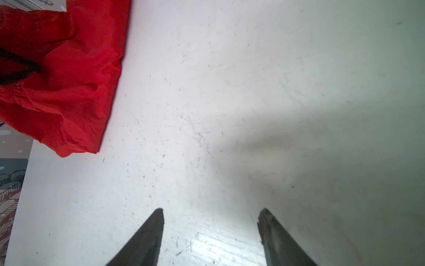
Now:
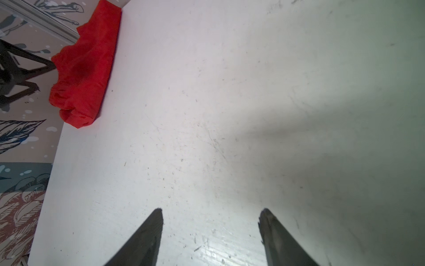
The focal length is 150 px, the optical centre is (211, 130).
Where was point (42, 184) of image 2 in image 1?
[17, 181]
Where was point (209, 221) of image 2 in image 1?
[192, 223]
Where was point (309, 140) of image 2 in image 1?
[302, 134]
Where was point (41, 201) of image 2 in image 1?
[17, 199]
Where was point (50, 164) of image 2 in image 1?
[25, 160]
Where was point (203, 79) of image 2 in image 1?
[188, 65]
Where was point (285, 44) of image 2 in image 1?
[277, 25]
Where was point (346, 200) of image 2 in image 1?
[342, 201]
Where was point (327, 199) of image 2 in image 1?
[321, 200]
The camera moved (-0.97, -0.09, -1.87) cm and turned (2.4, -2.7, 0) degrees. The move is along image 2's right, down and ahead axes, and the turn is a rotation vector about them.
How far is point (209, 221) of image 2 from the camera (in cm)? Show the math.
Same point in image 1: (192, 223)
Lens distortion: small, but non-square pixels can throw off triangulation
Depth ≈ 16.4 cm
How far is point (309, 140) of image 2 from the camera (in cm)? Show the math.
Same point in image 1: (302, 134)
Lens distortion: small
Corrected for the turn = (302, 134) rotated by (-2.4, 2.7, 0) degrees = (312, 141)
Parallax in x = 312 - 309 = 3 px, too small to triangulate
Depth ≈ 13.0 cm
